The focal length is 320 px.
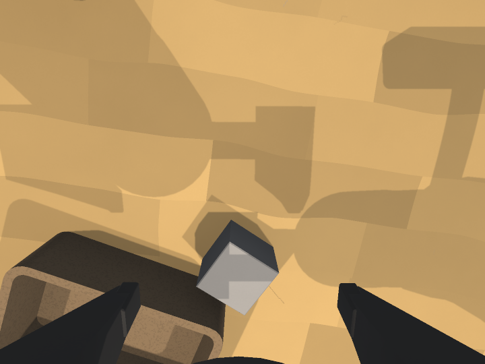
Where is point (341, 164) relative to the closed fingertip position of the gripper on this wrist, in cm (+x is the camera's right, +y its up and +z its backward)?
(6.2, 6.4, -4.2)

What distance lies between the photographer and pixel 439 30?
0.175 metres

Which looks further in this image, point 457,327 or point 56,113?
point 457,327

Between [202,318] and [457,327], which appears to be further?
[457,327]

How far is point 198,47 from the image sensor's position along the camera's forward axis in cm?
17.6

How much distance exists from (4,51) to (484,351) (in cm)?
36.5

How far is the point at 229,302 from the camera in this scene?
179mm

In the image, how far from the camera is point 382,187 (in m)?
0.197

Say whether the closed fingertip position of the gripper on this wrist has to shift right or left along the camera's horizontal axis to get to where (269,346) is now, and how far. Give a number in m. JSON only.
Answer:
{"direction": "right", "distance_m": 0.020}

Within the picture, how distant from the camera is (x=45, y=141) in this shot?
0.617 ft

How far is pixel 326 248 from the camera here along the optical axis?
0.680 feet

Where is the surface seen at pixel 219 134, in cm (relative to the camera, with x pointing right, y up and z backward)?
(-1.3, 2.8, -18.8)

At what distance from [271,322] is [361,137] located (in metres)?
0.137

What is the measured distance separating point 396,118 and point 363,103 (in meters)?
0.022

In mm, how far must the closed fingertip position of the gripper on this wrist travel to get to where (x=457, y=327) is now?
175

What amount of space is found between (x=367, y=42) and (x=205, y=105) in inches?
3.78

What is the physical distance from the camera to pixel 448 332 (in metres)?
0.225

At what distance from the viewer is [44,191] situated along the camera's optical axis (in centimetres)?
19.6

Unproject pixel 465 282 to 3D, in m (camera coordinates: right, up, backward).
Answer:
(0.150, -0.068, -0.215)

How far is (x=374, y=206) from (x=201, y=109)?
0.122 metres

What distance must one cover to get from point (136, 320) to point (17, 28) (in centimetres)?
18.9

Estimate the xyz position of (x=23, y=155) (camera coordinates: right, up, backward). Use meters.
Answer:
(-0.130, 0.015, -0.190)

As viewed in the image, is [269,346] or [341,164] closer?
[341,164]

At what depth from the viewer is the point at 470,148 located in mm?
191

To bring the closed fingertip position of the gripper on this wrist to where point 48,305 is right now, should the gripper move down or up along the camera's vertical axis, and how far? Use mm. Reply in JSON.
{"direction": "down", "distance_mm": 28}
